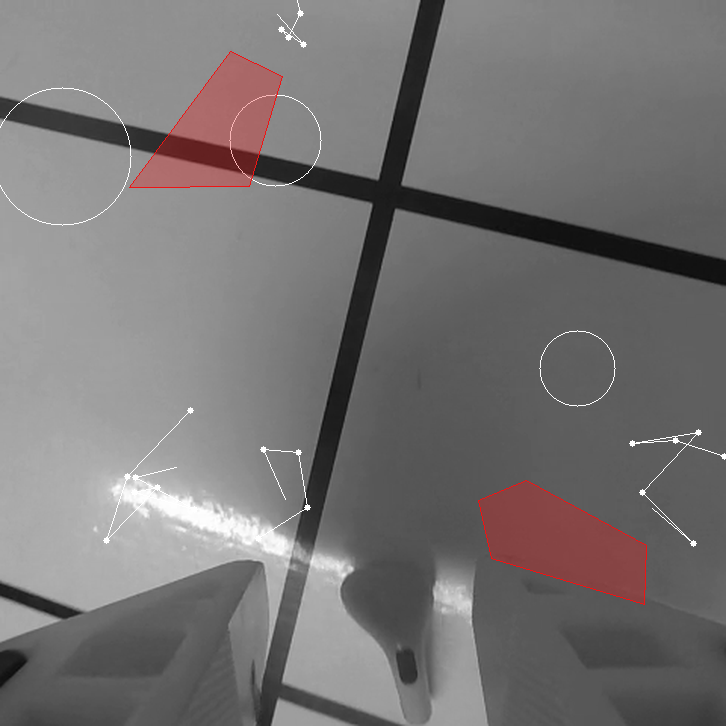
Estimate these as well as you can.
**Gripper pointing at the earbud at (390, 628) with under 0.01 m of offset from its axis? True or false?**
False

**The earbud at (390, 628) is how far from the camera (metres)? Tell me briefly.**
0.113 m from the camera.

